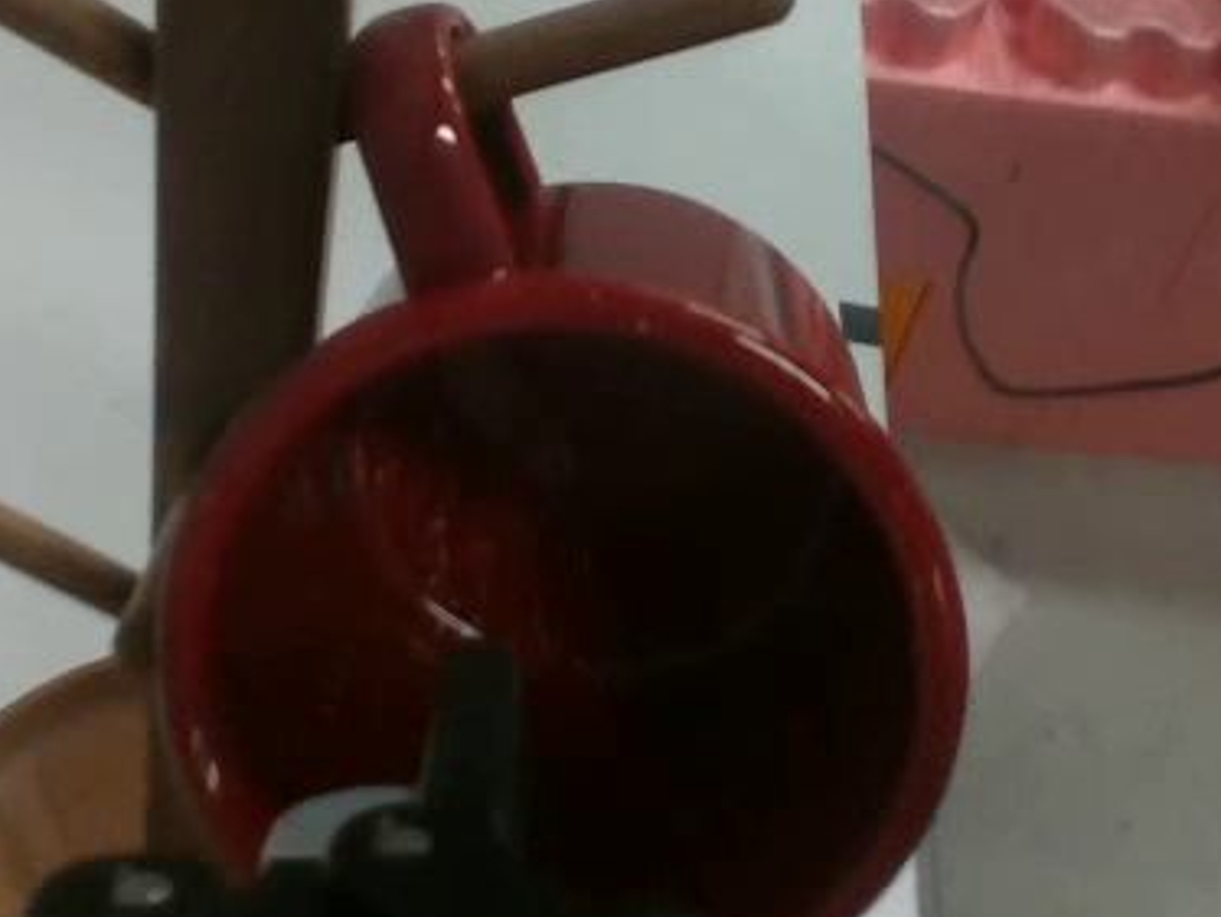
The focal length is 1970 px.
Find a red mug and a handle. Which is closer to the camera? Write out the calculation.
Red mug: pixel (599, 455), depth ≈ 30.7 cm
Handle: pixel (455, 174), depth ≈ 24.1 cm
Comparison: 24.1 < 30.7
Answer: handle
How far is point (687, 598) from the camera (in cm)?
31.3
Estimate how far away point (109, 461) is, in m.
0.553
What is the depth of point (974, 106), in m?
1.159
